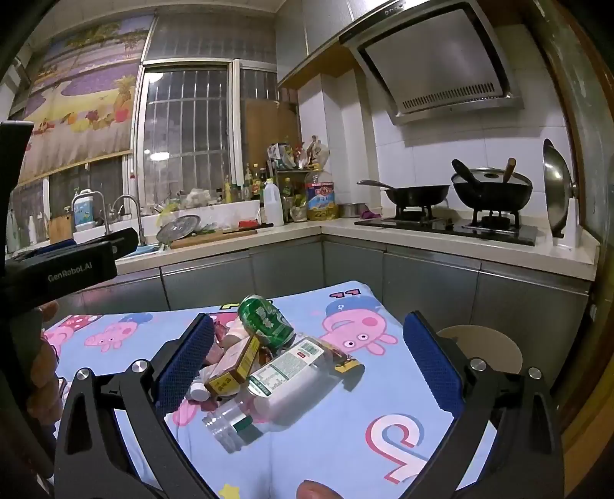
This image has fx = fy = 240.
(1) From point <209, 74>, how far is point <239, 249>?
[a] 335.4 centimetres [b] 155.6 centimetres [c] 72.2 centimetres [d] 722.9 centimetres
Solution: [b]
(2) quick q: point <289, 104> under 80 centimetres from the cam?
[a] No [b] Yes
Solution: [a]
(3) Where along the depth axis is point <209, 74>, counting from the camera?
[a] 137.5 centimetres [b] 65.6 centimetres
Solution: [a]
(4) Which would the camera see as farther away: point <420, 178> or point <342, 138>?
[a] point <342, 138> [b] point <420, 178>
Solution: [a]
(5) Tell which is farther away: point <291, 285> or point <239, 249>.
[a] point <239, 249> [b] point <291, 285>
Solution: [b]
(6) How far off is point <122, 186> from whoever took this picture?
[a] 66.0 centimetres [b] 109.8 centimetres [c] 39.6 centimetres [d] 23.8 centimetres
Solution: [b]
